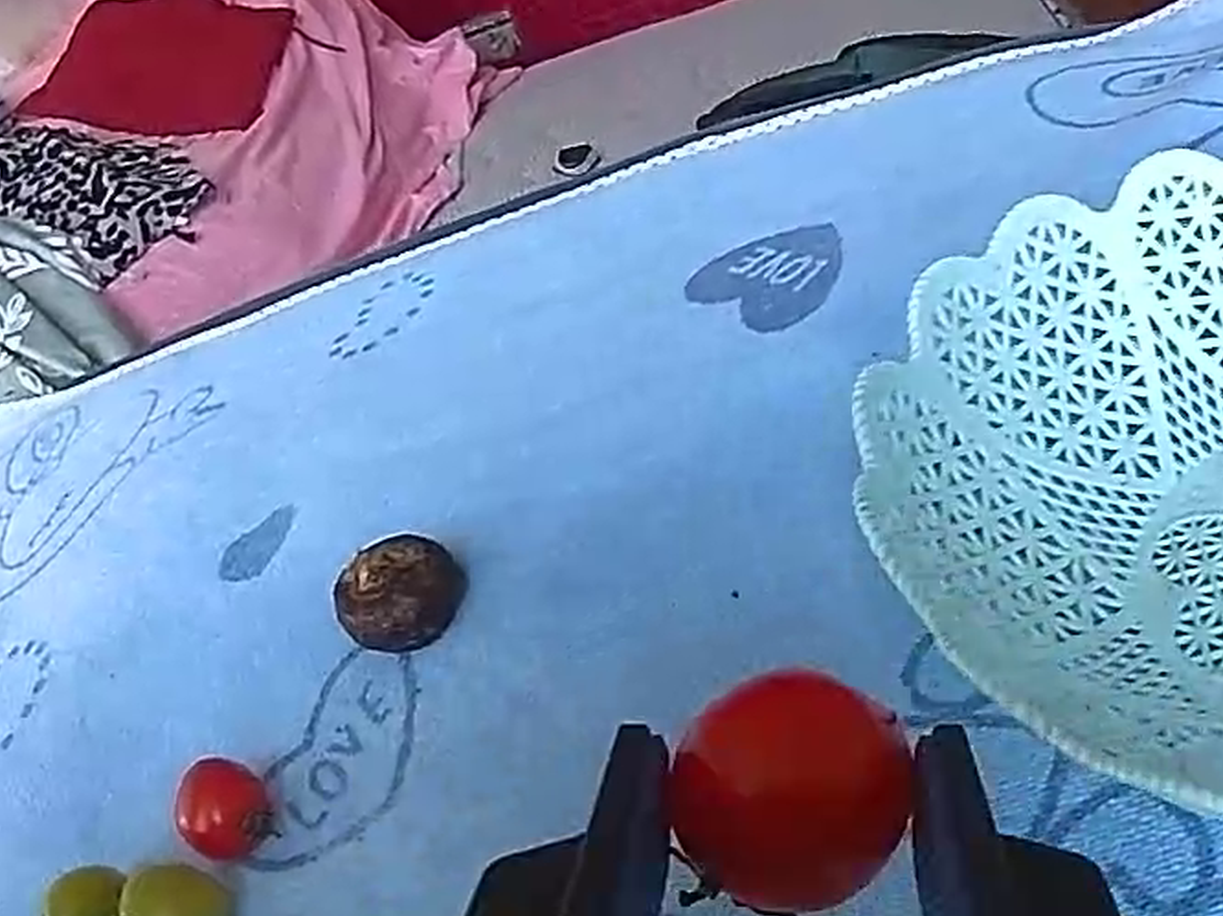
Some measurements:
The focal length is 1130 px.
- Does the round red tomato at (790, 788) measure wider than 5 cm across? Write 1 for yes and 0 for no.
- 0
- Find the distance between the dark brown round fruit at (401, 592) and the round red tomato at (790, 788).
- about 23.1 cm
- Who's farther from the camera here, the blue heart-print towel at (612, 454) or the round red tomato at (790, 788)?
- the blue heart-print towel
